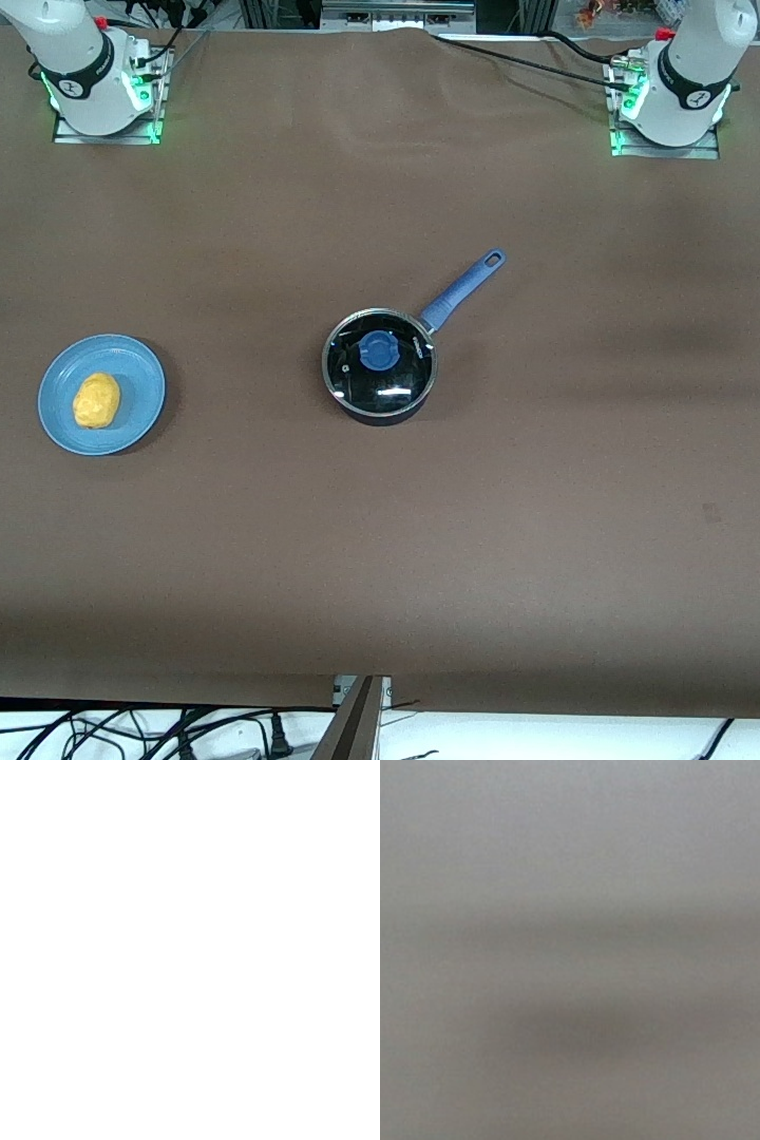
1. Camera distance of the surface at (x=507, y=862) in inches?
22.5 inches
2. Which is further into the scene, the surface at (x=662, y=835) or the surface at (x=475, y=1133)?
The surface at (x=475, y=1133)
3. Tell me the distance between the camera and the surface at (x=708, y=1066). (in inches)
23.7 inches
